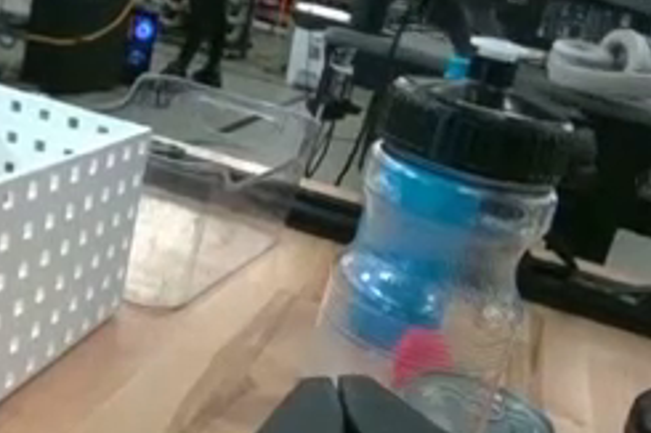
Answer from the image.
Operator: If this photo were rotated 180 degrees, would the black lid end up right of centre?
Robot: No.
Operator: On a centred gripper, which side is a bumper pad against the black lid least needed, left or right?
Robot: Left.
